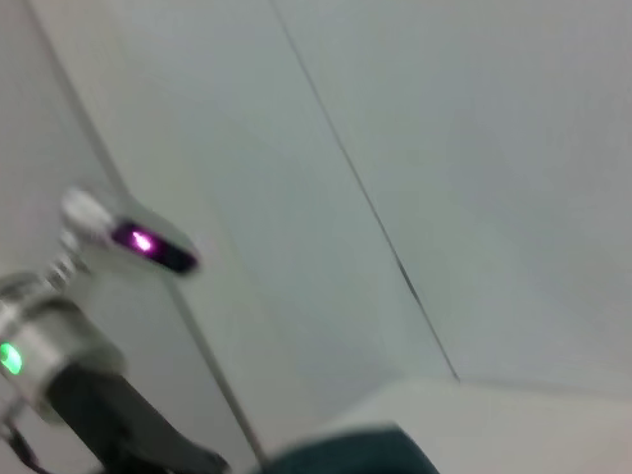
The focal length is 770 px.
The 3D distance between pixel 208,171 and pixel 292,411 comes to 46 centimeters.
From the lens, pixel 563,229 is about 61 centimeters away.
From where the picture was taken, pixel 405,373 is about 94 centimeters away.
A straight line from pixel 564,338 to pixel 486,254 would be 10 centimeters long.
Out of pixel 486,254 and pixel 292,411, closest to the camera is pixel 486,254.
Pixel 564,338 has a depth from the camera of 68 centimeters.
From pixel 108,186 to pixel 563,229 it is 107 centimeters.
Depth-wise, pixel 108,186 exceeds pixel 208,171 by 37 centimeters.
